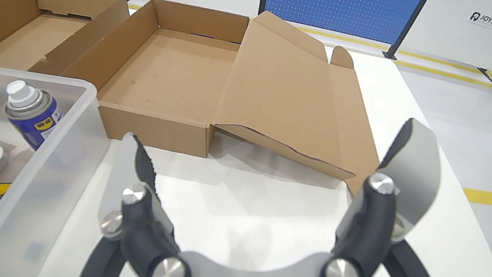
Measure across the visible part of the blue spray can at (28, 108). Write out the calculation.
True size ≈ 4.5 cm
Endpoints: (14, 126), (45, 90)
Size in the image = √((45 − 14)² + (126 − 90)²) = 48 px
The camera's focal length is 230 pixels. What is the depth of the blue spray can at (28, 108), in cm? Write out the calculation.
Distance from the camera = focal length × true size ÷ size in the image = 230 × 4.5 ÷ 48 = 21.6 cm
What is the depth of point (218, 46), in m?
0.502
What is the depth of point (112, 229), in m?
0.076
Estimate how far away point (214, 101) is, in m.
0.389
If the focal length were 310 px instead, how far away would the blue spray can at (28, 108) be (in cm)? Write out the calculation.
Distance from the camera = focal length × true size ÷ size in the image = 310 × 4.5 ÷ 48 = 29.1 cm
